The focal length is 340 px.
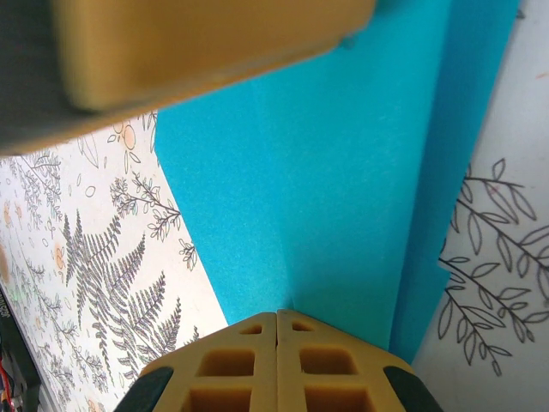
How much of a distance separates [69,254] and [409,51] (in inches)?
8.17

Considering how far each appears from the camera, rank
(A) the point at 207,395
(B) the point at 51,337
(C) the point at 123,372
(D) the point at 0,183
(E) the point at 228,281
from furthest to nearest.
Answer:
(D) the point at 0,183 → (B) the point at 51,337 → (C) the point at 123,372 → (E) the point at 228,281 → (A) the point at 207,395

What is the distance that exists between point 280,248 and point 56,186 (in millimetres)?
169

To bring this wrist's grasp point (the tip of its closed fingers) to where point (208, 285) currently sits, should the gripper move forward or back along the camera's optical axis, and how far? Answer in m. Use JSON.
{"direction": "forward", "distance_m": 0.022}

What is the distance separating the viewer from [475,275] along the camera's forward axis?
6.2 centimetres

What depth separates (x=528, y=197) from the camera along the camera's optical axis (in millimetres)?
56

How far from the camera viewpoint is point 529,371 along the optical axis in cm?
5.9

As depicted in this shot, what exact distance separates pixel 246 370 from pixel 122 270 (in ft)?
0.346

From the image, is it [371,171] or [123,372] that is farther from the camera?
[123,372]

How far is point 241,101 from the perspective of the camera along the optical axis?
3.54 inches

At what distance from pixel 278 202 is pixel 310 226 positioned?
0.011 m

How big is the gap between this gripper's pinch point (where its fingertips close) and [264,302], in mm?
8

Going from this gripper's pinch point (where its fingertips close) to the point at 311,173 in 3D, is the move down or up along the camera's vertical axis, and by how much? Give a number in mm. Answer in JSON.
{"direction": "up", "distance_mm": 41}

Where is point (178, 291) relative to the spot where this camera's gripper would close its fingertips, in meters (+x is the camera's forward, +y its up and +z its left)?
(0.034, 0.002, 0.037)

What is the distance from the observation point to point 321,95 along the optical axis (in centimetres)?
7.3

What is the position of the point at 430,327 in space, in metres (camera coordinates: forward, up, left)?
(0.069, -0.025, -0.032)

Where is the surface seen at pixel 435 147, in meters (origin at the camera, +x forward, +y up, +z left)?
(0.062, 0.011, -0.030)

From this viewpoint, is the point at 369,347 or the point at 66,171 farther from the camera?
the point at 66,171

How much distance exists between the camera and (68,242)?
19.7cm

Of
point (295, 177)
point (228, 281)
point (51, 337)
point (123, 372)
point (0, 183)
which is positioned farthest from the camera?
point (0, 183)

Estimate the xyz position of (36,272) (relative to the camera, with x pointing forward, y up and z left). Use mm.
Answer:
(249, -50, 178)

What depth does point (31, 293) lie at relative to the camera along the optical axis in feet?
0.876

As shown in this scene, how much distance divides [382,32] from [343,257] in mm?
47

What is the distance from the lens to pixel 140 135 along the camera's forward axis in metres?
0.130

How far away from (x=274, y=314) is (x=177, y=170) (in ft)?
0.189

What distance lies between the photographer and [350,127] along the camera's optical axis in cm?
7.1

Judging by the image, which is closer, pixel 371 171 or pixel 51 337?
pixel 371 171
